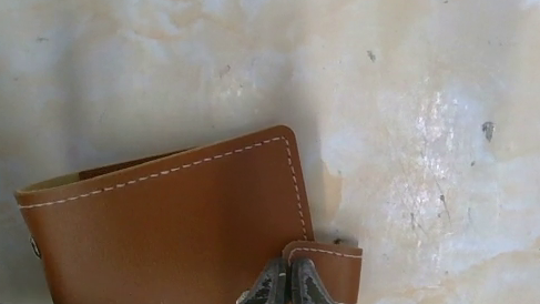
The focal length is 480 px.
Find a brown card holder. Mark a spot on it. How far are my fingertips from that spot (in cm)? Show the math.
Where the fingertips would meet: at (290, 268), depth: about 14.9 cm
Brown card holder: at (160, 229), depth: about 14.0 cm
Forward = object depth - fingertip depth = 14.0 - 14.9 = -0.9 cm
Right of the fingertips: about -3.8 cm
Down from the fingertips: about -1.2 cm
Distance = sqrt(forward^2 + right^2 + down^2) = sqrt((-0.9)^2 + (-3.8)^2 + (-1.2)^2) = 4.1 cm
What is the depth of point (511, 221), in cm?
16.1
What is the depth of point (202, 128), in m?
0.153
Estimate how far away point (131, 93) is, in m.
0.151
